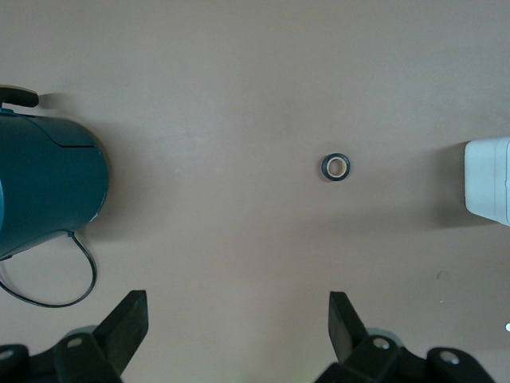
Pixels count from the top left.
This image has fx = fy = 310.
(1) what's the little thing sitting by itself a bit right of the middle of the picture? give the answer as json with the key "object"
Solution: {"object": "small dark ring"}
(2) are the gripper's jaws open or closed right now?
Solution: open, spread apart
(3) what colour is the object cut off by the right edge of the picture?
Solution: white, slightly bluish
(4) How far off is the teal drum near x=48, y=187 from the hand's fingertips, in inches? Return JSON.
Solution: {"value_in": 16.3}
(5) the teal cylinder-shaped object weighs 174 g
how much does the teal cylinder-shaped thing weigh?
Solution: it weighs 174 g.
